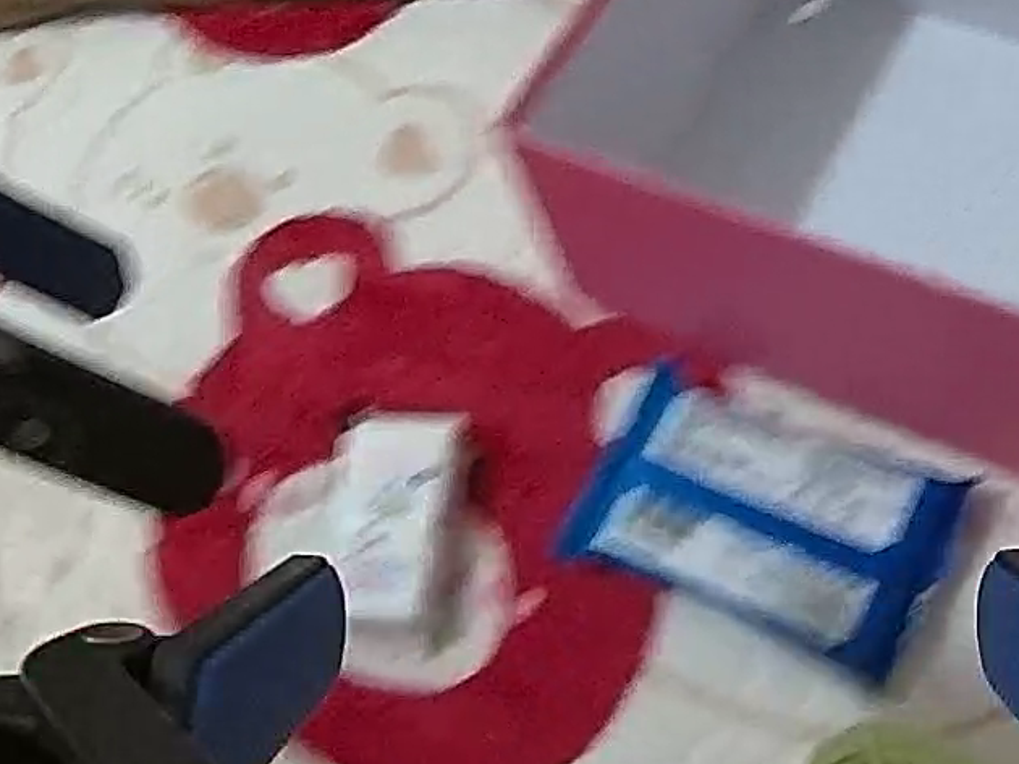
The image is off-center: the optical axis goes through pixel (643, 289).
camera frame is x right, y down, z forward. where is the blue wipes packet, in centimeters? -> (3.9, 7.2, 40.0)
